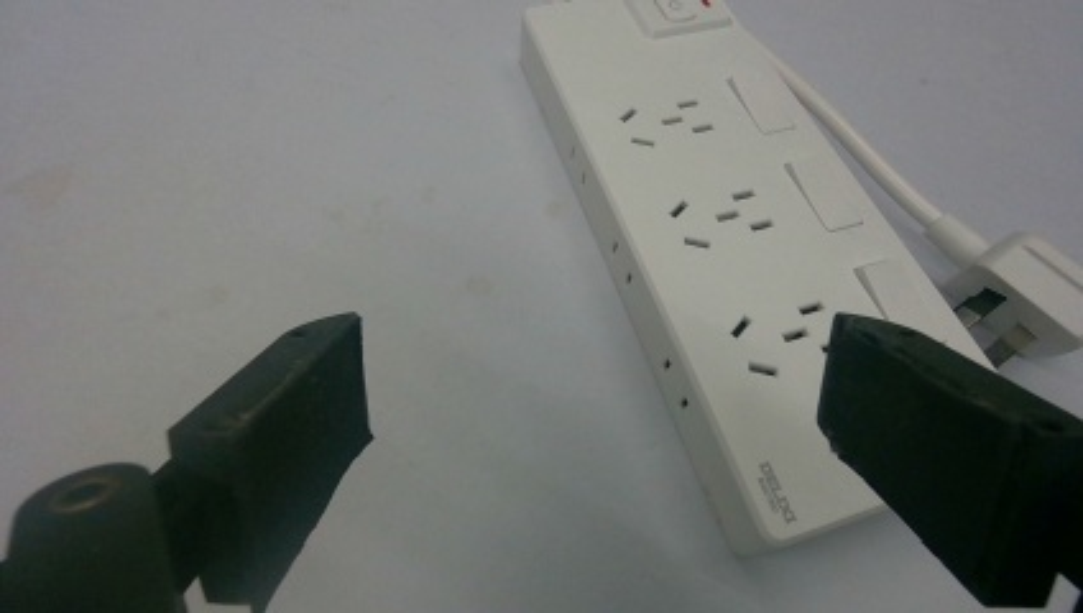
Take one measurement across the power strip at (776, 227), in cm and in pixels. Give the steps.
Actual size ≈ 8.9 cm
Endpoints: (622, 295), (863, 190)
Size in the image = √((863 − 622)² + (295 − 190)²) = 263 px
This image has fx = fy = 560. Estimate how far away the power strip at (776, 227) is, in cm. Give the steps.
Depth = focal length × actual size / size in the image = 560 × 8.9 / 263 = 19.0 cm
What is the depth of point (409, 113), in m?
0.23
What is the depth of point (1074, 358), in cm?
18.6
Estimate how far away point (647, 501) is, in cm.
15.9
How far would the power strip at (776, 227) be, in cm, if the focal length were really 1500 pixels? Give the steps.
Depth = focal length × actual size / size in the image = 1500 × 8.9 / 263 = 50.8 cm
